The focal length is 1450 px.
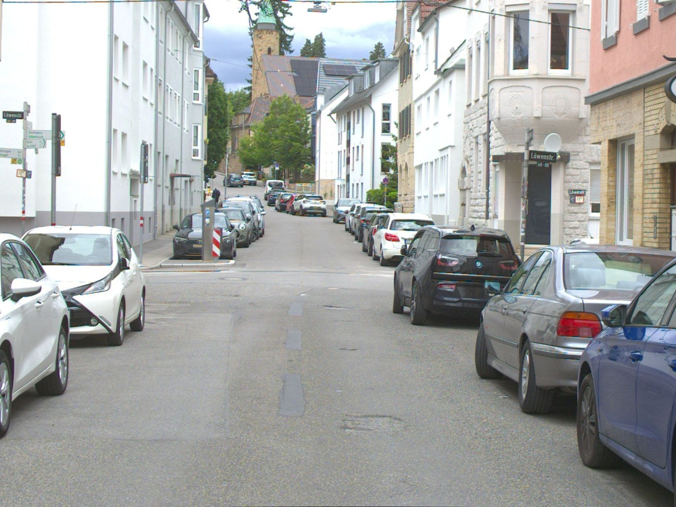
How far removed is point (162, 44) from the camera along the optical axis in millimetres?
52696

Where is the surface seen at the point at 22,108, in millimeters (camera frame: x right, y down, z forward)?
(-8868, -4037, 40609)

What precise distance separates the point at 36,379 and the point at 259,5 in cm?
2245

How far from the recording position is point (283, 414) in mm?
11660

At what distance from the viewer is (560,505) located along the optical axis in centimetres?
814

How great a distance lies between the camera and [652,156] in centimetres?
2416

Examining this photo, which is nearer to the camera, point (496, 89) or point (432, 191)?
point (496, 89)

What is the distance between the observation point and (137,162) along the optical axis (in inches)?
1824

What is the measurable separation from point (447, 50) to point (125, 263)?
4644 cm

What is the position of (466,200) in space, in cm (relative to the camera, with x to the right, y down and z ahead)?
(495, -202, 5566)

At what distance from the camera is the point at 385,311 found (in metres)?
25.3

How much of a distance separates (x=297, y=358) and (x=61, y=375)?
4.55 metres

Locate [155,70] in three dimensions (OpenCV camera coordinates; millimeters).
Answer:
(-6293, -6284, 49971)

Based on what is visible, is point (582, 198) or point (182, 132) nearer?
point (582, 198)

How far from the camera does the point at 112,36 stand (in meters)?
41.1

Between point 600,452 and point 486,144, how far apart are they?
40.7 m

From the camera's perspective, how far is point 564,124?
130 ft

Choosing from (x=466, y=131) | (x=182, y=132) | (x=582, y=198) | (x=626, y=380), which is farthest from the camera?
(x=182, y=132)

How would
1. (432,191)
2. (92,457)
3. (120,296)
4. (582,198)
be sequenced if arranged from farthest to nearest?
(432,191), (582,198), (120,296), (92,457)

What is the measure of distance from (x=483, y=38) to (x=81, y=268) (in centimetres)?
3427

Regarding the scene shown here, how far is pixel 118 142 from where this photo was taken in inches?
1625

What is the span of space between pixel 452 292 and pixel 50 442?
488 inches

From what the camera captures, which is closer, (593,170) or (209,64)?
(593,170)
